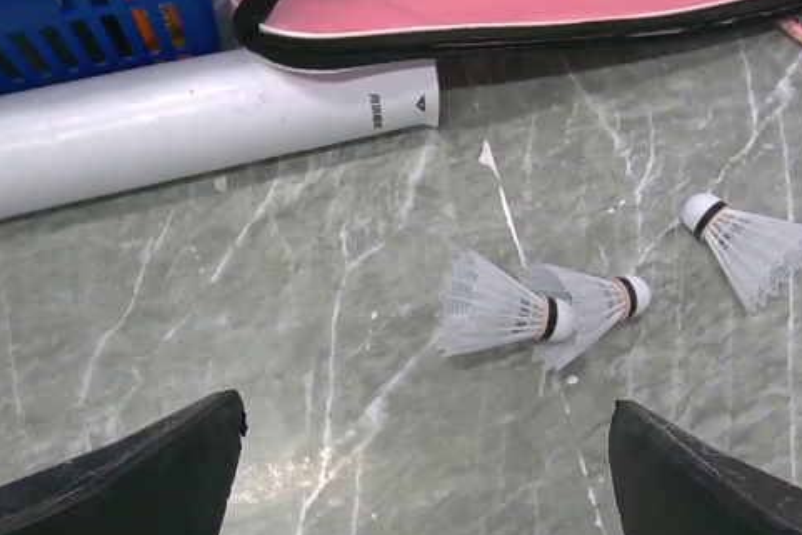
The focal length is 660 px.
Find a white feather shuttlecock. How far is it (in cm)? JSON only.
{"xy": [757, 250], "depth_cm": 38.4}
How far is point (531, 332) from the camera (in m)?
0.385
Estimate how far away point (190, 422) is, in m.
0.122
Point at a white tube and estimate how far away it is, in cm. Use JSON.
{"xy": [109, 134], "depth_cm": 36.2}
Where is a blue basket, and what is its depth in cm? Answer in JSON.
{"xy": [24, 9], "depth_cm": 32.7}
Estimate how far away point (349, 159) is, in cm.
43.6
